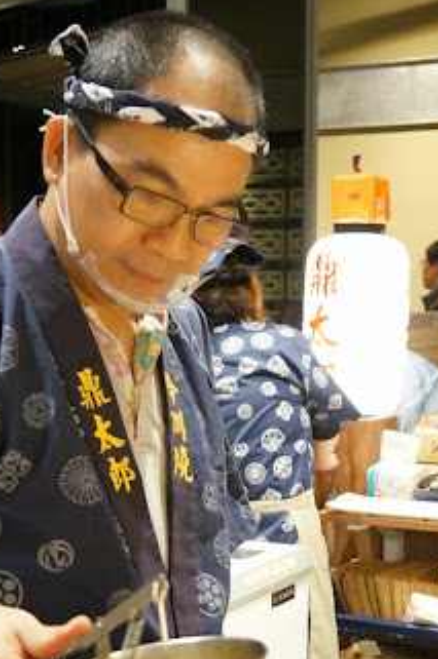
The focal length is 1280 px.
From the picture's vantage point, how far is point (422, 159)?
9.70 meters

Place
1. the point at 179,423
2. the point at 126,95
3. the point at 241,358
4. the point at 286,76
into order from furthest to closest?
1. the point at 286,76
2. the point at 241,358
3. the point at 179,423
4. the point at 126,95

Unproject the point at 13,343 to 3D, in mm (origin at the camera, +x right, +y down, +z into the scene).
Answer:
(-240, 17, 1487)

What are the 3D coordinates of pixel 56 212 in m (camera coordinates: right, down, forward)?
(-0.20, -0.14, 1.57)

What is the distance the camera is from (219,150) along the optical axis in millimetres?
1432

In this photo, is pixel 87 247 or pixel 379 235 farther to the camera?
pixel 379 235

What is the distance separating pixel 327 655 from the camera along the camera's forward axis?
15.2 ft

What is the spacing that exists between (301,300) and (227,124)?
4443 mm

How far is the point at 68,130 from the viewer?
1.51 meters

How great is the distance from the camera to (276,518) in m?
4.45

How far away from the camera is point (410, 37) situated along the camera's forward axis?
386 inches

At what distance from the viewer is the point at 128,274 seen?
1506 millimetres

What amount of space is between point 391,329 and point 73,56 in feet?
10.9

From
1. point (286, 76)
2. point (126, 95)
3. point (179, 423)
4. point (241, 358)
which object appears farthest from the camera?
point (286, 76)

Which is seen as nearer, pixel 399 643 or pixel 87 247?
pixel 87 247

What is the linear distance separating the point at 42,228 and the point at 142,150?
0.23m

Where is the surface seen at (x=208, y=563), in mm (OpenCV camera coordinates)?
(-14, 310, 1681)

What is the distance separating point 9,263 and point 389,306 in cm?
330

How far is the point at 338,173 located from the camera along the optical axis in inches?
394

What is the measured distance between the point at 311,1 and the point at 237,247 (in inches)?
156

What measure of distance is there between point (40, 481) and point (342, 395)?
3.22 metres

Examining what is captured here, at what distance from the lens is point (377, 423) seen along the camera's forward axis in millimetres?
5825

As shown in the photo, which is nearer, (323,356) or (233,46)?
(233,46)
